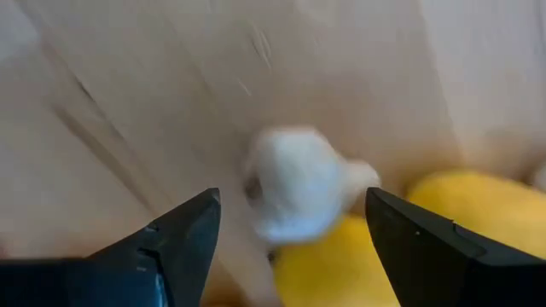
1. Up-down offset from the TCP line to the whitish garlic bulb located at column 298, row 184, per the wrist camera in centimeters? Number only. Count down as positive.
-1.0
